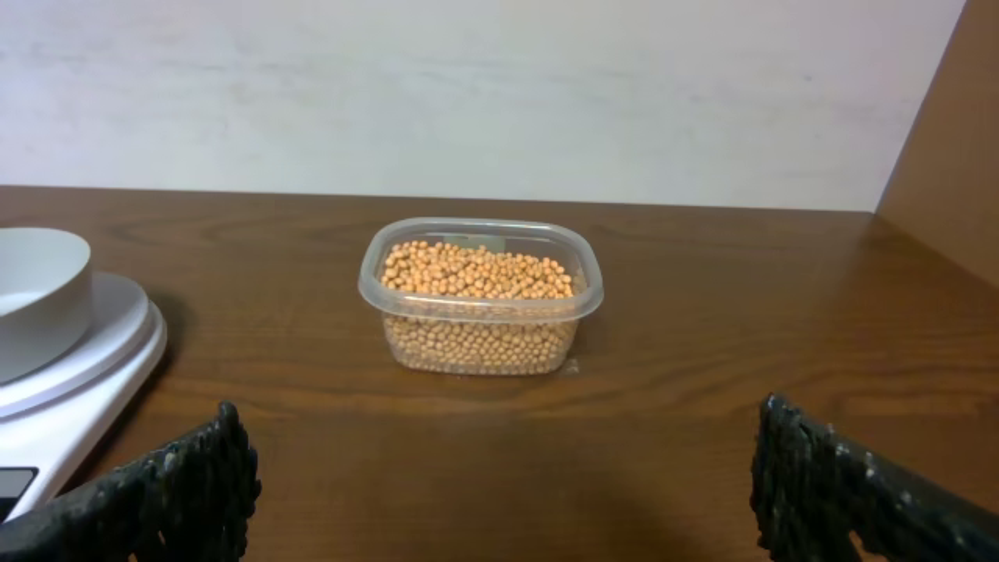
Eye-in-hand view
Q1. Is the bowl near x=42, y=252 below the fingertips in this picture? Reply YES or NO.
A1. NO

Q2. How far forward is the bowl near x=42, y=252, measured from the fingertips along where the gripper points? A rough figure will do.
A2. 9 inches

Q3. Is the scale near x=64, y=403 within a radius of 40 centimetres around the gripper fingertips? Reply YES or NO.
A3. YES

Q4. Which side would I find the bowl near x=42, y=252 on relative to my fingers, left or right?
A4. left

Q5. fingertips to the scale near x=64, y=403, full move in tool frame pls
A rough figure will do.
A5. left 9 inches; down 4 inches; forward 6 inches

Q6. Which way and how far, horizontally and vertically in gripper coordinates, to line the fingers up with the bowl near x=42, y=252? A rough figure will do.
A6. left 11 inches; down 2 inches

